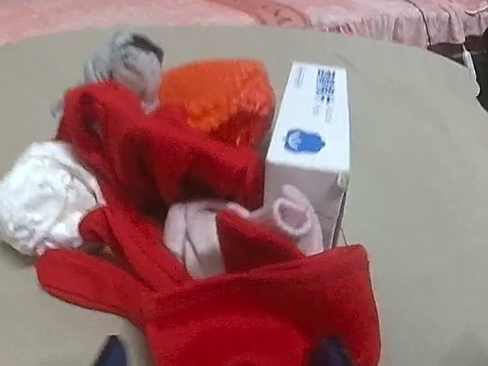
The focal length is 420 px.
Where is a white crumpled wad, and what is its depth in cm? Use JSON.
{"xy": [40, 200], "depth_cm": 15.3}
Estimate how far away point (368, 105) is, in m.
0.301
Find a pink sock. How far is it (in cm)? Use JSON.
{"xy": [198, 238], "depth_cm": 14.8}
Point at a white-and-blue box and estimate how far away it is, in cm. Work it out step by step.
Location: (311, 139)
Edges: (267, 150), (350, 157)
Size in the image = √((350 - 267)² + (157 - 150)²) = 83 px
Real size ≈ 3.1 cm
Distance = focal length · real size / size in the image = 420 · 3.1 / 83 = 15.7 cm
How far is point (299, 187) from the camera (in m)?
0.149
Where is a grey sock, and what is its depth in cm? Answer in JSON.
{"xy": [125, 61], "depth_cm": 18.1}
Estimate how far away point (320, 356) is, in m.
0.107
